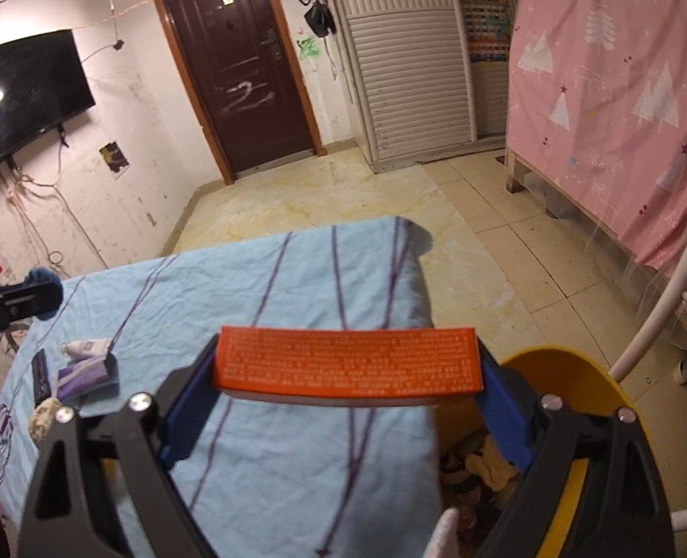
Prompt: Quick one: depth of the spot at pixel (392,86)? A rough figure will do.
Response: Approximately 1.5 metres.

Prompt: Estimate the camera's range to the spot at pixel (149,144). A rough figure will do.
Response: Approximately 1.7 metres.

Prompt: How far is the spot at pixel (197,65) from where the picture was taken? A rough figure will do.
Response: Approximately 1.7 metres.

